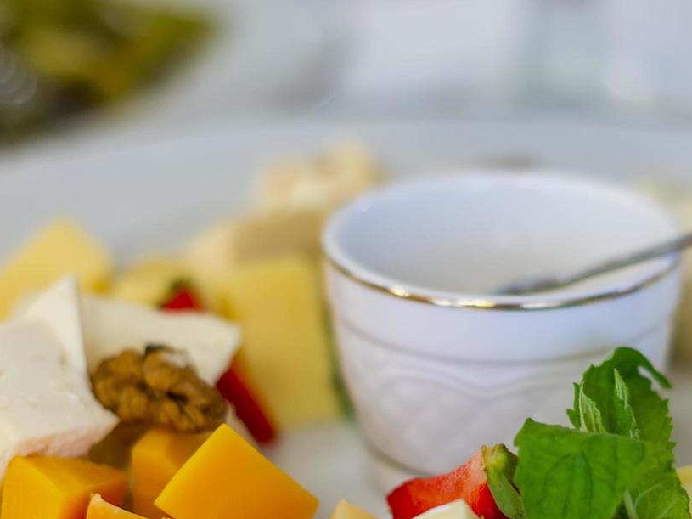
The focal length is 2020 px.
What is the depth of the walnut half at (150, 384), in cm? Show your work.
Endpoints: (89, 378), (228, 404)
Real span ≈ 2.4 cm
Span in pixels = √((228 − 89)² + (404 − 378)²) = 141 px
Distance from the camera = focal length × real span ÷ span in pixels = 2020 × 2.4 ÷ 141 = 34.4 cm
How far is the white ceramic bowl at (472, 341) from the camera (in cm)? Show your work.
Endpoints: (324, 288), (681, 288)
Real span ≈ 6.5 cm
Span in pixels = 681 − 324 = 357 px
Distance from the camera = focal length × real span ÷ span in pixels = 2020 × 6.5 ÷ 357 = 36.8 cm
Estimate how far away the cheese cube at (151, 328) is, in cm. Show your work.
Endpoints: (82, 332), (240, 346)
Real span ≈ 2.9 cm
Span in pixels = √((240 − 82)² + (346 − 332)²) = 159 px
Distance from the camera = focal length × real span ÷ span in pixels = 2020 × 2.9 ÷ 159 = 36.8 cm
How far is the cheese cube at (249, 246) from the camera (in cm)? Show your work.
Endpoints: (188, 256), (325, 221)
Real span ≈ 2.9 cm
Span in pixels = √((325 − 188)² + (256 − 221)²) = 141 px
Distance from the camera = focal length × real span ÷ span in pixels = 2020 × 2.9 ÷ 141 = 41.5 cm
